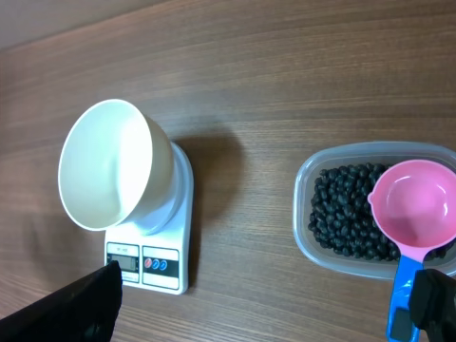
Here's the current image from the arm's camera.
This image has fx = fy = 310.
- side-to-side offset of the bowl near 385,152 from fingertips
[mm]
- Estimate: 104 mm to the right.
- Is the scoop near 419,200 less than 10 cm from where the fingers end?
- Nope
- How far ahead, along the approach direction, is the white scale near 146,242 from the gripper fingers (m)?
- Around 0.282 m forward.
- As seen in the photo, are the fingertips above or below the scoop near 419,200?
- The fingertips appear below the scoop near 419,200 in the photo.
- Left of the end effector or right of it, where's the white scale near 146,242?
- I'd say left.
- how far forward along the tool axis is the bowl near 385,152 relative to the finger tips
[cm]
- About 19.6 cm, forward only.
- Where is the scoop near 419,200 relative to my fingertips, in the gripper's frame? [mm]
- Shift 132 mm to the right, 69 mm down and 169 mm forward.
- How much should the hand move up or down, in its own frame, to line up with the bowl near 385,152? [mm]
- The TCP, moving up or down in the gripper frame to center on the bowl near 385,152, needs to go 32 mm down.
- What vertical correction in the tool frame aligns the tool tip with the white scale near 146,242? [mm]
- You'd move 204 mm down.
